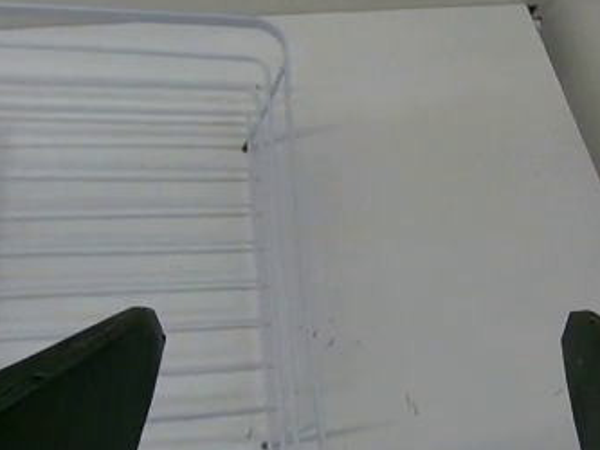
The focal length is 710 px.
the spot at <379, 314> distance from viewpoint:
0.538m
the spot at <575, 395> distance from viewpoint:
0.135m
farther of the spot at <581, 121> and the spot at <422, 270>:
the spot at <581, 121>
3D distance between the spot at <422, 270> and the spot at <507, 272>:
0.074m
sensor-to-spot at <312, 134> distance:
0.596m
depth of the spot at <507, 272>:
0.569m
